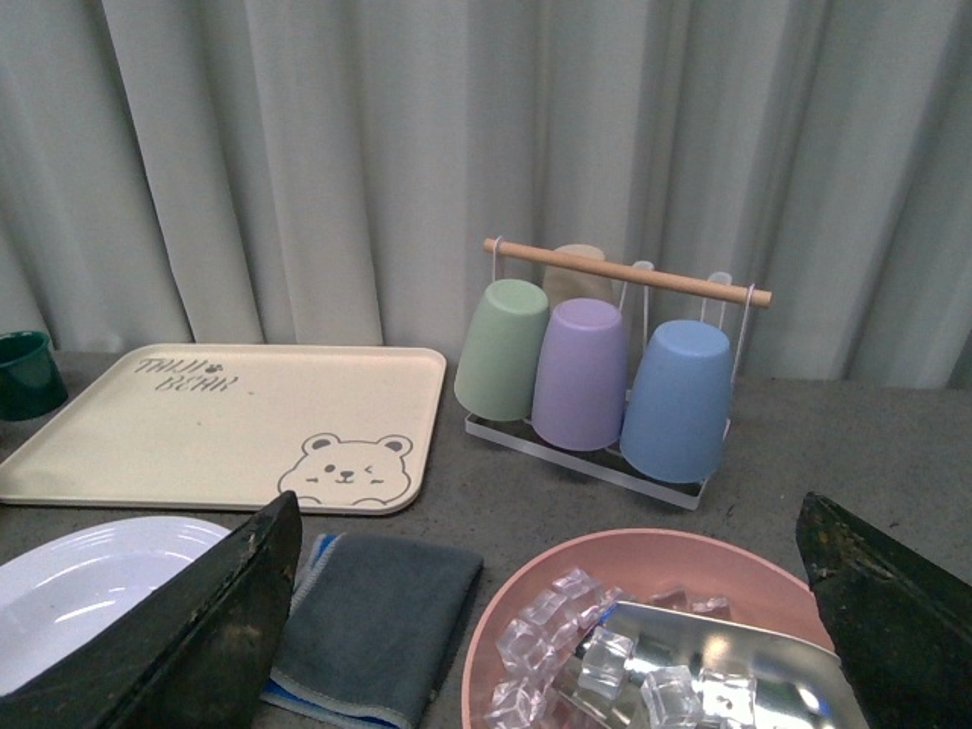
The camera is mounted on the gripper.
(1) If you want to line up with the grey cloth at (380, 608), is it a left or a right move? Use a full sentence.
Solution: The side of the gripper that the grey cloth is on is the left.
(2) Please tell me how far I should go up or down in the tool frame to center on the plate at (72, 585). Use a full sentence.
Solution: The up/down offset of the plate at (72, 585) from the tool axis, in the end effector's frame, is 0.265 metres down.
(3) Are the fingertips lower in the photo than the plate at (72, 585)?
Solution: No.
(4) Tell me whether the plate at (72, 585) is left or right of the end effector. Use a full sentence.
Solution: The plate at (72, 585) is positioned to the gripper's left.
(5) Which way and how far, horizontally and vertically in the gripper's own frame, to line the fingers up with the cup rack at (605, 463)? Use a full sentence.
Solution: To center the cup rack at (605, 463) on the tool axis, the gripper moves 0.095 metres right and 0.266 metres down.
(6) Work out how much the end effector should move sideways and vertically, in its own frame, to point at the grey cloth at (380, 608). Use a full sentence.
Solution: The in-plane displacement from the gripper axis to the grey cloth at (380, 608) amounts to 0.079 metres left and 0.265 metres down.
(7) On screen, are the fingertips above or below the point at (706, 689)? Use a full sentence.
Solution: In the image, the fingertips are above the point at (706, 689).
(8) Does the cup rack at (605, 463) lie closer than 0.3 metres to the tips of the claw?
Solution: No
